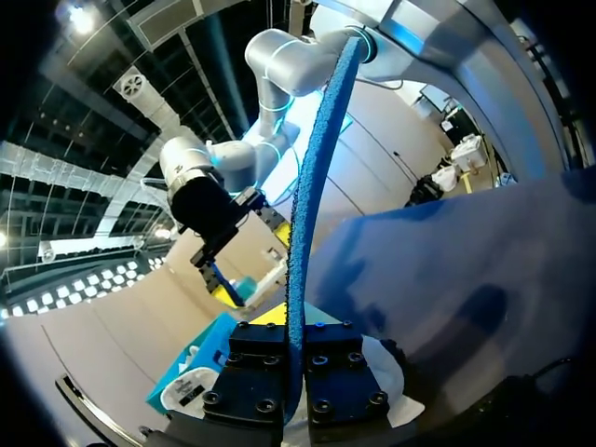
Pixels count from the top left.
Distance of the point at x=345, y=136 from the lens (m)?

Its depth is about 2.11 m.

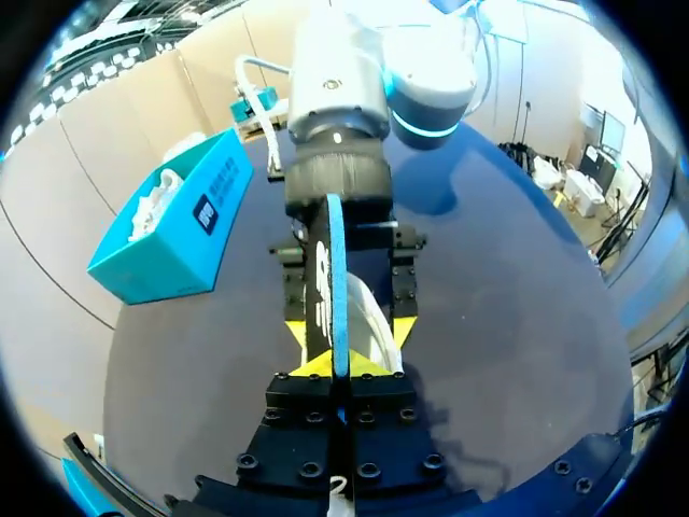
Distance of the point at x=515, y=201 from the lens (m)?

Its depth is about 0.31 m.

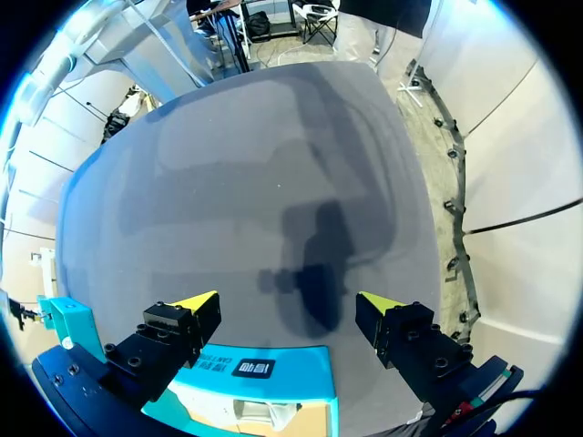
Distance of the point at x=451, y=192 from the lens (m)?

Its depth is about 1.02 m.

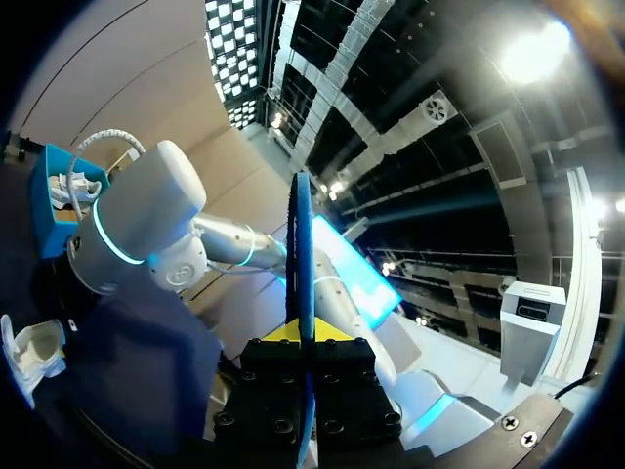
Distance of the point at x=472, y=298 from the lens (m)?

Its depth is about 4.65 m.

